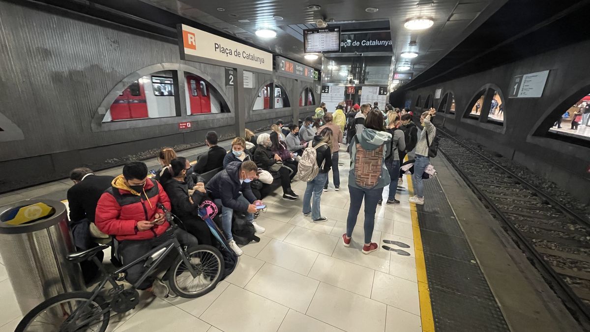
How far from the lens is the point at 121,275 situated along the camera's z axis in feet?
7.91

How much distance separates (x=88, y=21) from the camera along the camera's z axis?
564cm

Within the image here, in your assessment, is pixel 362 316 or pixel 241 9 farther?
pixel 241 9

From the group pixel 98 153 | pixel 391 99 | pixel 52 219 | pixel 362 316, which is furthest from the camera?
pixel 391 99

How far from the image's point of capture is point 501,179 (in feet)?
22.6

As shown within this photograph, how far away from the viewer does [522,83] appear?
8.67 meters

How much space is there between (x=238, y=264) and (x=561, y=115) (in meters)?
10.1

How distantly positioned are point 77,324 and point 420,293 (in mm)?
3387

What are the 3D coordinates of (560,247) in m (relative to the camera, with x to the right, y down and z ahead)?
(4.36, 1.34, 3.86)

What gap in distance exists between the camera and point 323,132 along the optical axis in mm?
4270

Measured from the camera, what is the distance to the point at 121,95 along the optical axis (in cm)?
707

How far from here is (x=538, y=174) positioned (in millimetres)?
7109

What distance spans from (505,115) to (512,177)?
4.18 metres

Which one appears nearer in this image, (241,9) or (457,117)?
(241,9)

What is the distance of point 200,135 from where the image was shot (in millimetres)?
9719

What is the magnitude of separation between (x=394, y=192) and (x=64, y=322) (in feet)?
16.7

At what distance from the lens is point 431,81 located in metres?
20.8

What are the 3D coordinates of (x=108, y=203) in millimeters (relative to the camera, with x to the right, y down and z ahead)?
(-1700, 341, 2146)

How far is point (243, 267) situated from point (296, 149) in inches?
127

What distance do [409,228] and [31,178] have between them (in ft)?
25.6

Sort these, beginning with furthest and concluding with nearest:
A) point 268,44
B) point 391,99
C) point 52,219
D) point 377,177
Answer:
point 391,99 → point 268,44 → point 377,177 → point 52,219

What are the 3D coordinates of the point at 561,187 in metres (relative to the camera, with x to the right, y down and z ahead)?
(6.91, 0.56, 6.10)

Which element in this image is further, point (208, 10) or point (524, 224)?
point (208, 10)
